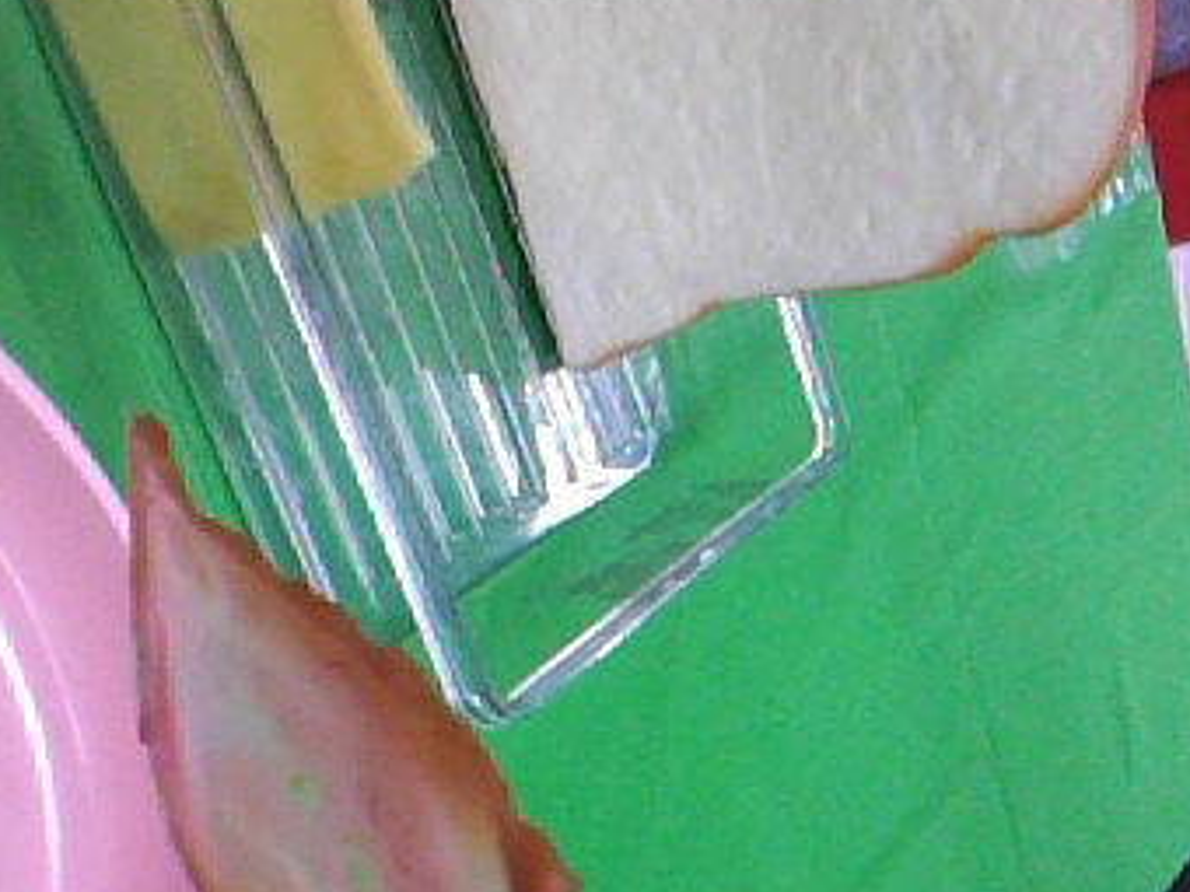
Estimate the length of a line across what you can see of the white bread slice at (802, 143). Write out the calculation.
Actual size ≈ 12.7 cm
Edges: (498, 143), (1125, 143)
Apparent size = 1125 - 498 = 627 px
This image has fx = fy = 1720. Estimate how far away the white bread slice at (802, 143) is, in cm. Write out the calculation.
Distance from the camera = focal length * actual size / apparent size = 1720 * 12.7 / 627 = 34.8 cm
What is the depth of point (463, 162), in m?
0.373
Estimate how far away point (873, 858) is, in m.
0.482
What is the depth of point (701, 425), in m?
0.421
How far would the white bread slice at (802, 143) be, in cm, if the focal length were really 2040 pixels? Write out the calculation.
Distance from the camera = focal length * actual size / apparent size = 2040 * 12.7 / 627 = 41.3 cm
